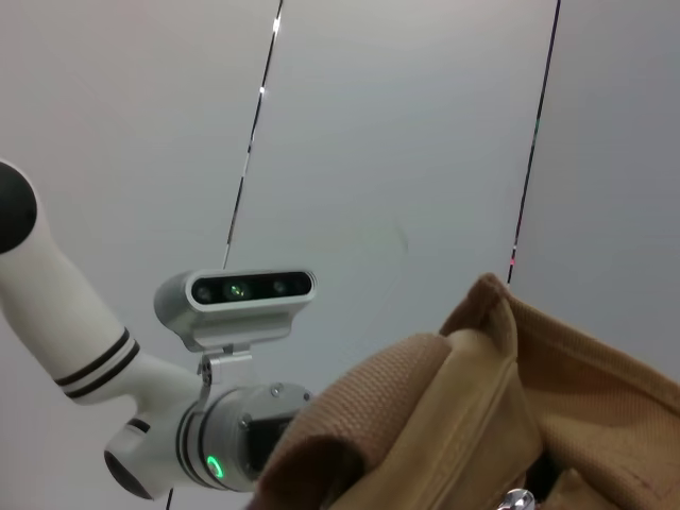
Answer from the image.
> Seen from the camera, which is farther off, the surface at (351, 319) or the surface at (615, 320)?
The surface at (351, 319).
> Based on this photo, what's the distance between the surface at (494, 143) and the surface at (219, 315) in millimeters?
~674 mm.
> depth of the surface at (293, 139)
Measure in millimeters.
~856 mm.
